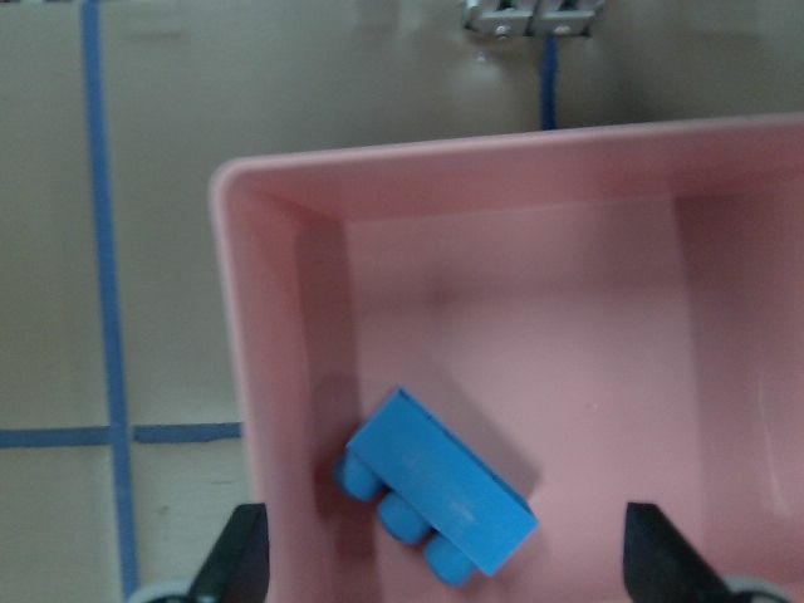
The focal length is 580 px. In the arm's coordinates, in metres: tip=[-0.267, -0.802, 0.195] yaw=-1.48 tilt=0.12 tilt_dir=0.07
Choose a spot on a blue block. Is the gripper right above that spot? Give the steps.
Blue block: at (447, 493)
Spot straight below the gripper: (428, 413)
Offset right in the picture ≈ 0.009 m
Offset up in the picture ≈ -0.042 m
Picture right, in the arm's axes = (cos(yaw), sin(yaw)) = (cos(-1.48), sin(-1.48)) = (0.091, -0.996)
Picture up, in the arm's axes = (-sin(yaw), cos(yaw)) = (0.996, 0.091)
Move = offset right * picture right + offset up * picture up = 0.009 * (0.091, -0.996) + (-0.042) * (0.996, 0.091) = (-0.041, -0.013) m
Target = tip + move = (-0.267, -0.802) + (-0.041, -0.013) = (-0.308, -0.815) m
Distance to move = sqrt((-0.041)^2 + (-0.013)^2) = 0.043 m
Lined up (within 0.02 m)? 0.043 >= 0.02, so no
